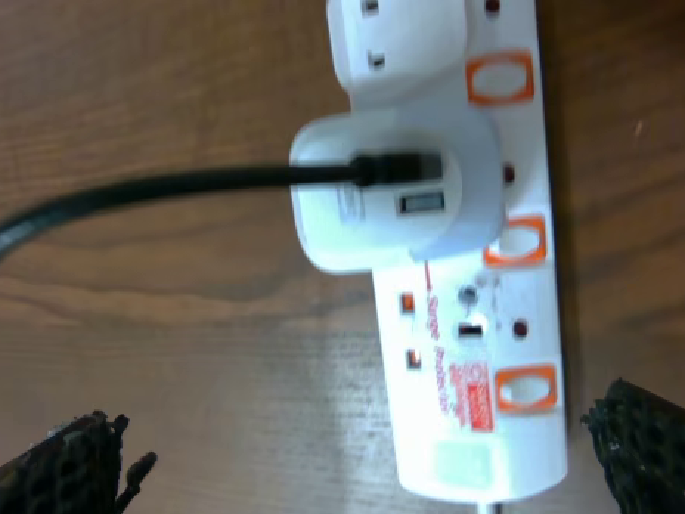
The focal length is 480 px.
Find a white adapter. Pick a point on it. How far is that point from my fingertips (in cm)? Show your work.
Where the fingertips would meet: at (338, 439), depth: about 9.5 cm
White adapter: at (400, 223), depth: about 14.7 cm
Forward = object depth - fingertip depth = 14.7 - 9.5 = 5.2 cm
Right of the fingertips: about 1.9 cm
Down from the fingertips: about -4.7 cm
Distance = sqrt(forward^2 + right^2 + down^2) = sqrt(5.2^2 + 1.9^2 + (-4.7)^2) = 7.3 cm
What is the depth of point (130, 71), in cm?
24.4
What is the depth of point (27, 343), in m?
0.31
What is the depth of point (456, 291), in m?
0.18
